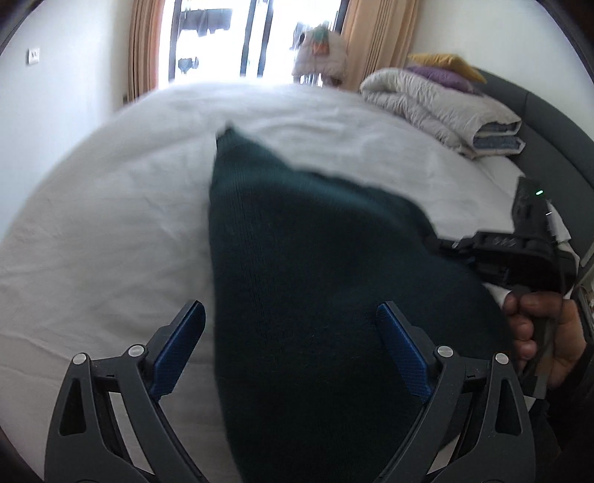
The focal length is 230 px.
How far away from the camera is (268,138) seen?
1.174 feet

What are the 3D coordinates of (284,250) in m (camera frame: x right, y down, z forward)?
(-0.005, 0.009, 0.145)

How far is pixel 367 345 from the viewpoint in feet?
0.364

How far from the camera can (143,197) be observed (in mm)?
200

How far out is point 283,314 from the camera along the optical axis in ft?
0.394

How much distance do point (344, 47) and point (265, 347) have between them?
2349mm

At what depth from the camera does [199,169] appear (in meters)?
0.250

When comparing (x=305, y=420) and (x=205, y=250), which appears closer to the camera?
(x=305, y=420)

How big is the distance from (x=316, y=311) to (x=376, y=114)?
0.918 metres

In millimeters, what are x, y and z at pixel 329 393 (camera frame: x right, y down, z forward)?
(20, 80, 96)

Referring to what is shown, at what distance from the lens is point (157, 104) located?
452mm

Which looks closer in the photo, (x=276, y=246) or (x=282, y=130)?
(x=276, y=246)

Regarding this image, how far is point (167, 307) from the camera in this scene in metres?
0.133

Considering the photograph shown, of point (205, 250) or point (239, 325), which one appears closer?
point (239, 325)

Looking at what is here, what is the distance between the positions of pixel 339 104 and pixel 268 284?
0.854 meters

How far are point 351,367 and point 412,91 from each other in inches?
53.36

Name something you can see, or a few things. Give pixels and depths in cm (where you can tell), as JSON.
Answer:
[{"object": "dark headboard", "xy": [550, 126]}, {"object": "folded grey duvet", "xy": [442, 108], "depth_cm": 80.4}, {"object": "dark green knitted garment", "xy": [316, 268], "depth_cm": 14.2}, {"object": "white bed sheet", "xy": [111, 230], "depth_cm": 16.3}]

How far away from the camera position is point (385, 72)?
3.439ft
